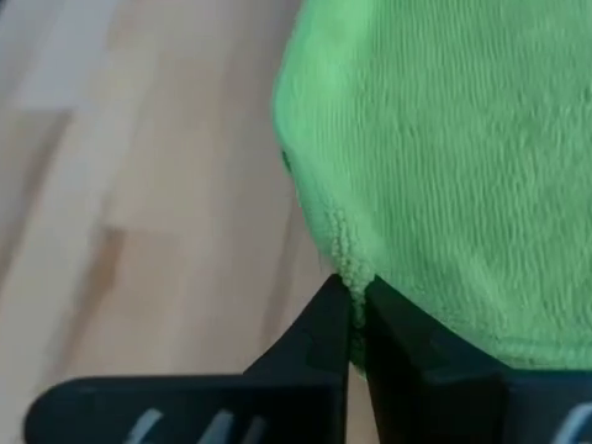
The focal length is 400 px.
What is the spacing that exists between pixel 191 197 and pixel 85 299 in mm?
58

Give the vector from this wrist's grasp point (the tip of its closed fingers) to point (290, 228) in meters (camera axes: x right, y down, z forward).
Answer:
(-0.019, -0.017, 0.039)

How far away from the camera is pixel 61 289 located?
169 millimetres

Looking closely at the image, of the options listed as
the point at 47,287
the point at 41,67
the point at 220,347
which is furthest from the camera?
the point at 41,67

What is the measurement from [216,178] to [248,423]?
0.14 meters

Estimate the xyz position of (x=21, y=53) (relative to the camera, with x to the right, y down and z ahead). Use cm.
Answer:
(-15.8, -9.7, 23.8)

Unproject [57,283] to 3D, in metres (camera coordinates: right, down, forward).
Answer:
(-0.099, 0.026, 0.171)

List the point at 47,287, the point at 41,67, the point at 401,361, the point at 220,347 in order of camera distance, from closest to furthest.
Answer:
the point at 401,361, the point at 220,347, the point at 47,287, the point at 41,67

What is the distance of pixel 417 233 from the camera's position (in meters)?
0.12

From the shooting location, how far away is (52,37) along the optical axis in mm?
235

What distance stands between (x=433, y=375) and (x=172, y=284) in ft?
0.39

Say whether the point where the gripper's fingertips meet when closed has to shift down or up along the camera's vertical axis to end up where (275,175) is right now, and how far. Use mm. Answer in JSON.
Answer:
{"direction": "up", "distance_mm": 37}

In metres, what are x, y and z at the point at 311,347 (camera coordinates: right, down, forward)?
(0.003, 0.021, 0.066)

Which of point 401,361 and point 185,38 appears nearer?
point 401,361

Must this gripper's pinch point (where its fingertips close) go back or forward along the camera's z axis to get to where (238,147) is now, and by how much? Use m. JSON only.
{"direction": "forward", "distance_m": 0.059}

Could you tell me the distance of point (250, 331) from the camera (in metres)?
0.14

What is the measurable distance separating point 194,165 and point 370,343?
116 mm

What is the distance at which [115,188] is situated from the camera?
0.18m

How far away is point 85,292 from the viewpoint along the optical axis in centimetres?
16.5

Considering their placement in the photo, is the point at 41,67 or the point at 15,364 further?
the point at 41,67

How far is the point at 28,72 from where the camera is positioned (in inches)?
9.02

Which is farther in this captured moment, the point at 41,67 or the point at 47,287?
the point at 41,67

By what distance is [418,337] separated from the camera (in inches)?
2.69

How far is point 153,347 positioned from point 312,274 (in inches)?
2.52

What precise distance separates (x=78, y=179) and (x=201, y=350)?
104 mm

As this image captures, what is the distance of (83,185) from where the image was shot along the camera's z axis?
0.611ft

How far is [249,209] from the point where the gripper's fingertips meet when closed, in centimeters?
6.3
